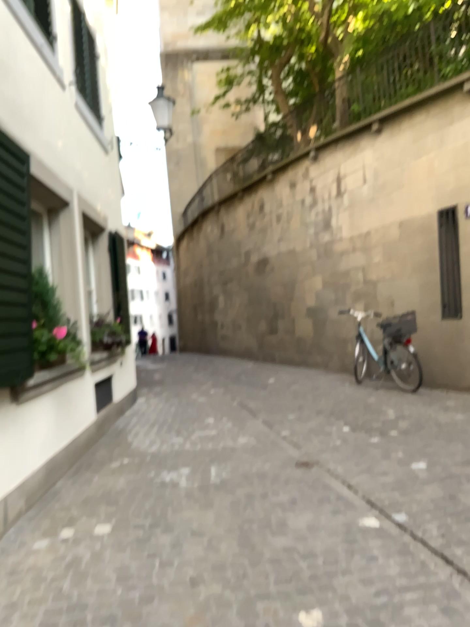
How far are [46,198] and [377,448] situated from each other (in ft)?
11.3

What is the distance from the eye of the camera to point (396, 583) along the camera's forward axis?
94.2 inches

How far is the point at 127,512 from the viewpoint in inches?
126

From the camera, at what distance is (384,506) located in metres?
3.21

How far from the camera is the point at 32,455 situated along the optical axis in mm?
3475

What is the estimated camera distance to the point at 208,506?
10.7ft

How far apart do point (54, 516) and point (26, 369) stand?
35.3 inches

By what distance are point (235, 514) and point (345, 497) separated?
77 centimetres

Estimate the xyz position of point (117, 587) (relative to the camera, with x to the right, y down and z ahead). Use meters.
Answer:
(-0.52, 1.26, 2.38)

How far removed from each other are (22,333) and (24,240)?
1.81 ft

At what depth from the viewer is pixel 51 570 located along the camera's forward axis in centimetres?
260

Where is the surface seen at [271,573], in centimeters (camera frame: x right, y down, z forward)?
(18, 125, 248)

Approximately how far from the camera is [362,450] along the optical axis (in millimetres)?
4098

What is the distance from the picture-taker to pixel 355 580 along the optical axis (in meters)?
2.41

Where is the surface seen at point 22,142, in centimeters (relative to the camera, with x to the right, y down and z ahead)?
(-136, -106, 340)

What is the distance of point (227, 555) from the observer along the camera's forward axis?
2.65 meters
